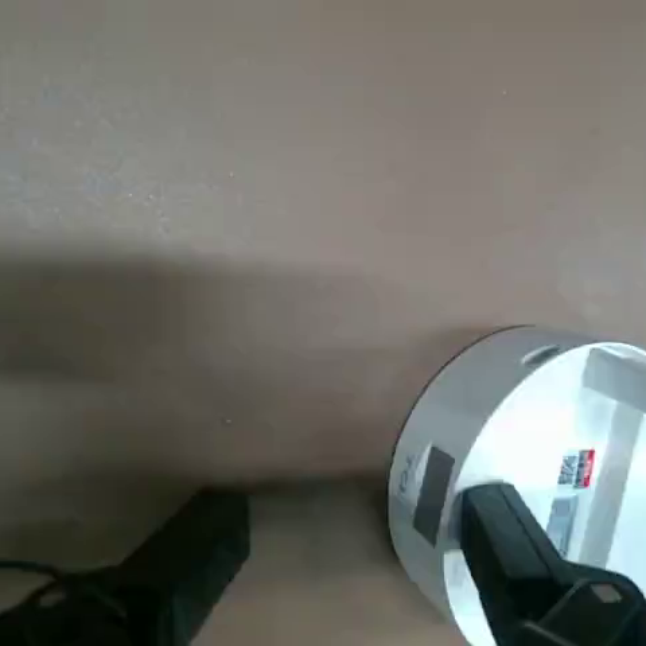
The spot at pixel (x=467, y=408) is 1 in above the floor.
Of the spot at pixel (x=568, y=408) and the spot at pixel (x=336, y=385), the spot at pixel (x=336, y=385) is lower.
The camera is 6 in above the floor.
